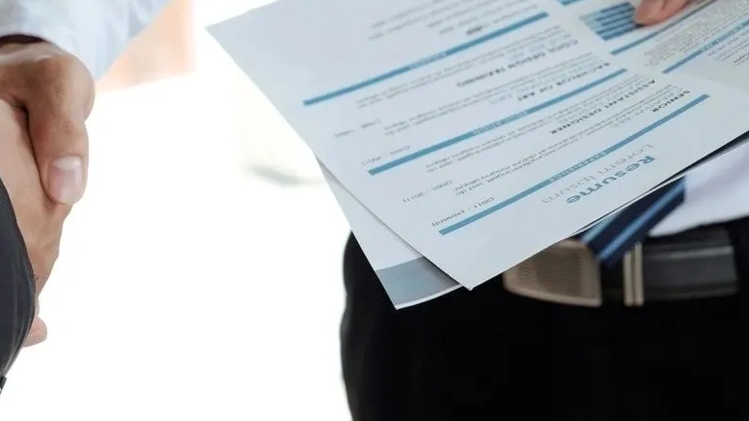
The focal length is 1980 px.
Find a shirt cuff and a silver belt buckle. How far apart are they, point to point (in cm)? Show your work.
Shirt cuff: pixel (45, 13), depth ≈ 117.8 cm
Silver belt buckle: pixel (573, 275), depth ≈ 127.8 cm
Difference in the image plane ≈ 36.9 cm
Depth difference = 127.8 - 117.8 = 10.0 cm
Total distance = √(difference in the image plane² + depth difference²) = √(36.9² + 10.0²) = 38.2 cm
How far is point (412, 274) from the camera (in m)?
1.017
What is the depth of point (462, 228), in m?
1.033
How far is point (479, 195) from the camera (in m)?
1.053
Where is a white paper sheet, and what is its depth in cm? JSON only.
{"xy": [398, 254], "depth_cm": 103.0}
